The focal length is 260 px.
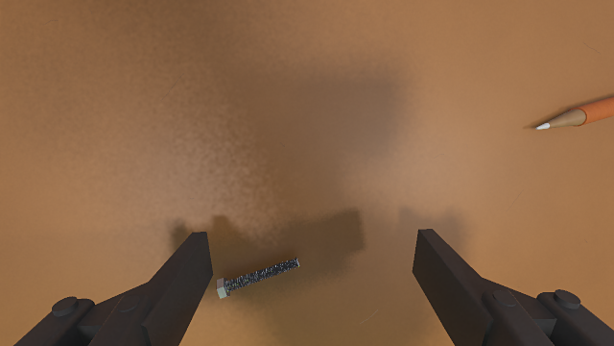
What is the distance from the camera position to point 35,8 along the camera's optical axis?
100 millimetres

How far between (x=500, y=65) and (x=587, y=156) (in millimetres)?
70

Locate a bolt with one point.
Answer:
(252, 277)

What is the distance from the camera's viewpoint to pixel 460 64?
0.125 metres

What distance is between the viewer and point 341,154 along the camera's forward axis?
12.1 cm

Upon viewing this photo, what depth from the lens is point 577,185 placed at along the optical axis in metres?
0.139

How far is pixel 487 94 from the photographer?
12.8 cm

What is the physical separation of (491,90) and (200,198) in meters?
0.147

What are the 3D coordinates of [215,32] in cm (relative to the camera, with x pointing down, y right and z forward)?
(-5.9, -3.8, 10.9)

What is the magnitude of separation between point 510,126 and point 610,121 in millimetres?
59

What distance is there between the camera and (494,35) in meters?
0.126

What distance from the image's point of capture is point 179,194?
0.371 ft

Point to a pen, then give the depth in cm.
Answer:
(583, 114), 12.6 cm

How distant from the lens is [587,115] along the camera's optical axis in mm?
125

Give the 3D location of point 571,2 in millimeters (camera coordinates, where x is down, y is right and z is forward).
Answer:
(-84, 131, 130)

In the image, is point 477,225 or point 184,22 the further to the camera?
point 477,225

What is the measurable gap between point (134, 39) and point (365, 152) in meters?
0.107

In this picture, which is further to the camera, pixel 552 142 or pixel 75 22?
pixel 552 142
